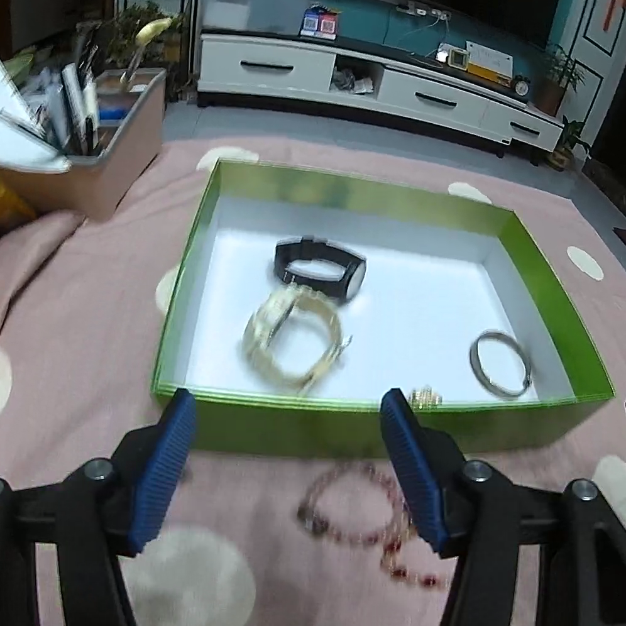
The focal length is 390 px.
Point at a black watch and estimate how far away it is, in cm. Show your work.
Position in the image: (344, 287)
Edge pixels: (275, 252), (362, 280)
Apparent span = √((362 - 275)² + (280 - 252)²) = 91 px
Physical span ≈ 7.1 cm
Distance from the camera = focal length · physical span / apparent span = 390 · 7.1 / 91 = 30.4 cm
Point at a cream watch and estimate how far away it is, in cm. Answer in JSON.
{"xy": [267, 321], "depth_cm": 23.1}
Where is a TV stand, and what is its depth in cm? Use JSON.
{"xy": [267, 66], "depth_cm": 150.0}
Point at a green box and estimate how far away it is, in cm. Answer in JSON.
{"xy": [236, 420], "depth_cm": 16.9}
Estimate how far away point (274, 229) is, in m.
0.338
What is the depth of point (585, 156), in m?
2.081
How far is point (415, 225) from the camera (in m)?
0.333
